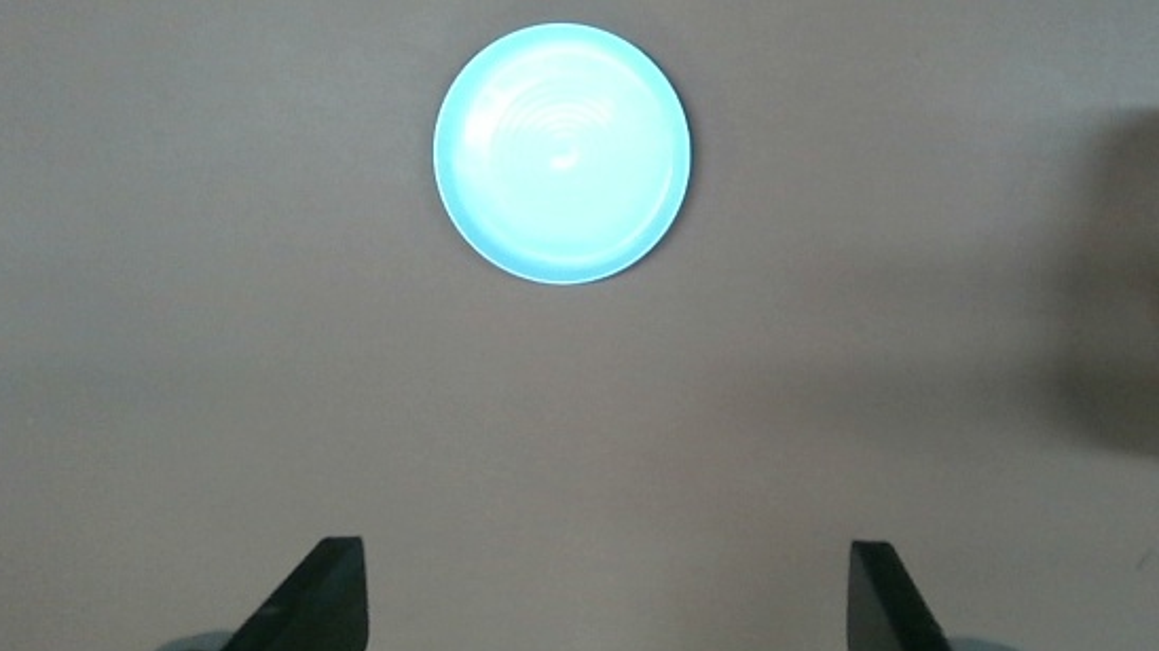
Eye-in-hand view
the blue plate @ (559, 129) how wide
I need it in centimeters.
I'd put it at 18.5 cm.
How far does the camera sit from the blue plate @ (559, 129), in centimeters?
Close to 59.5 cm.
